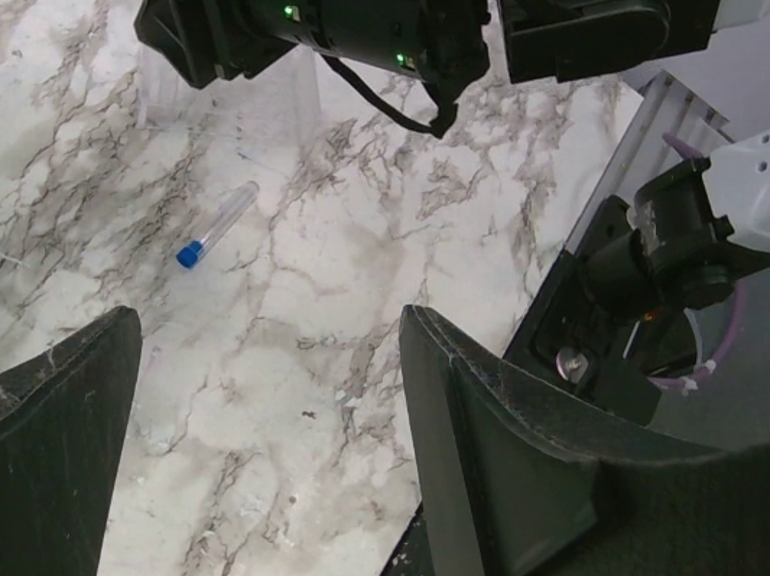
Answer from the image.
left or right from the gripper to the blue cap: Left
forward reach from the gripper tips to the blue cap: 0.181 metres
